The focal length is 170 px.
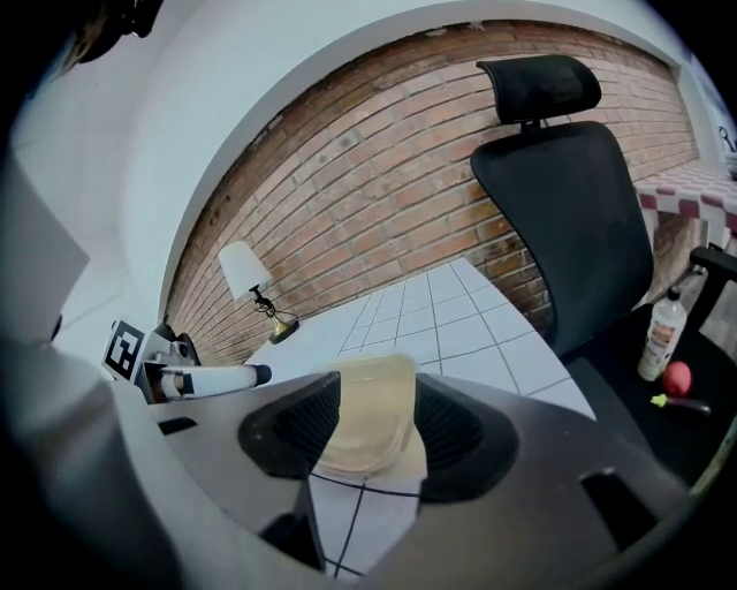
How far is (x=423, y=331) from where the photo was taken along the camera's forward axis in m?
0.262

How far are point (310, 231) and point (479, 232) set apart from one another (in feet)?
1.737

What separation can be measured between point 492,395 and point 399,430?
4.64 inches

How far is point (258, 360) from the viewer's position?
1.712 ft

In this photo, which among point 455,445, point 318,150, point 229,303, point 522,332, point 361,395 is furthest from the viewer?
point 229,303

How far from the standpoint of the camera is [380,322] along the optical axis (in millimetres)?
358

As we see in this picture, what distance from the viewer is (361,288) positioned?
0.599 metres

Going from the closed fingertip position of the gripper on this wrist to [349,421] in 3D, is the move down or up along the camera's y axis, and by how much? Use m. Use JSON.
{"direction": "down", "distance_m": 0.099}

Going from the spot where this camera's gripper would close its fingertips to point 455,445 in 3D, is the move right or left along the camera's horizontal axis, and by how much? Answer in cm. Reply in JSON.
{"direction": "right", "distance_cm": 4.8}

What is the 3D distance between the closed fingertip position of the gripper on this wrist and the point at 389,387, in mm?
115

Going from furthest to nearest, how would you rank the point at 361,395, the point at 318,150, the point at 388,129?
1. the point at 318,150
2. the point at 388,129
3. the point at 361,395

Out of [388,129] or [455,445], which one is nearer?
[455,445]

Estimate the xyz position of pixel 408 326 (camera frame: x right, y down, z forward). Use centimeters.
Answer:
(6.2, 5.9, 29.3)

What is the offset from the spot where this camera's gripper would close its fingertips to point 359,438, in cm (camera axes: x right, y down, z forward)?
(-0.6, 10.2, 4.7)

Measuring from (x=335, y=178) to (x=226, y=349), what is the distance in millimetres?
1437

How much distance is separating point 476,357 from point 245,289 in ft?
2.081

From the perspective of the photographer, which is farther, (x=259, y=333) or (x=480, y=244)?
(x=259, y=333)

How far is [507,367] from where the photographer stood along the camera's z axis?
138 millimetres

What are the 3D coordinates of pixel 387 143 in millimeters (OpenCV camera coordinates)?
(42, -413, 397)

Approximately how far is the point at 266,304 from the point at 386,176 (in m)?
0.589

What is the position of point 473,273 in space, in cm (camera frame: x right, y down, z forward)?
(21.5, -3.9, 33.8)

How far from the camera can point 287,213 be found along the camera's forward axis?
0.546 meters

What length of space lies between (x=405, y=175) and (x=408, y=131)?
0.420 feet

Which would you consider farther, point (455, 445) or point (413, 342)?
point (413, 342)

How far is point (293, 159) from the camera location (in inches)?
18.26

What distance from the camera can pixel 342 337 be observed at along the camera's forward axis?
0.380m

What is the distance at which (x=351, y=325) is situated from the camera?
1.361ft
